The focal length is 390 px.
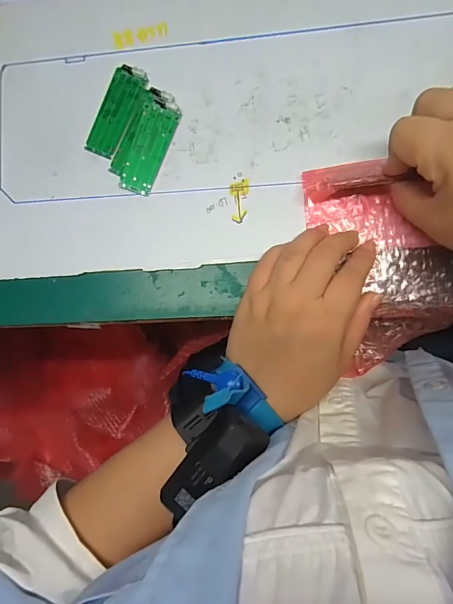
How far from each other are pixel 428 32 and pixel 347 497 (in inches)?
12.51

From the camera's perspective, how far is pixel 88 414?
0.872 m

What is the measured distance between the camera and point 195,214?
0.301 m

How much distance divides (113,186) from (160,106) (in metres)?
0.072

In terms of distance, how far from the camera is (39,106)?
0.322m

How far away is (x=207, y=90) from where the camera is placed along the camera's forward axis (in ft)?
0.996

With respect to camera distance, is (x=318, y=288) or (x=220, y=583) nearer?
(x=220, y=583)

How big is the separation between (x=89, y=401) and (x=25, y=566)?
0.670m

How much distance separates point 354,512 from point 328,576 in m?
0.024

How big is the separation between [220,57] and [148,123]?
76 mm

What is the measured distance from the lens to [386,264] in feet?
0.921

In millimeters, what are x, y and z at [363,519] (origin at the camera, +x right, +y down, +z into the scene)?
(51, 80, 142)

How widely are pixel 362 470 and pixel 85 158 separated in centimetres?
29.5

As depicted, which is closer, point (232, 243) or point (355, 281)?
point (355, 281)

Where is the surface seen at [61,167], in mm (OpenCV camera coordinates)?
(-135, -110, 316)

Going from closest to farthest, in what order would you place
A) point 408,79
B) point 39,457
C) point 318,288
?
point 318,288
point 408,79
point 39,457

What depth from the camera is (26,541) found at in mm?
242

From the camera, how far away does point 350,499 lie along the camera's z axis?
0.150 metres

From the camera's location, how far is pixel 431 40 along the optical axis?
0.924ft

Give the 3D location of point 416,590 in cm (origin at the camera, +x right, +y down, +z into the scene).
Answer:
(6.2, 9.4, 12.6)

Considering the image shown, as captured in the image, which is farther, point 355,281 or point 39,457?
point 39,457

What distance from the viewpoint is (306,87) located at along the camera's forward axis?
0.296 metres

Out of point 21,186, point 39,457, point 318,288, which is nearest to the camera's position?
point 318,288
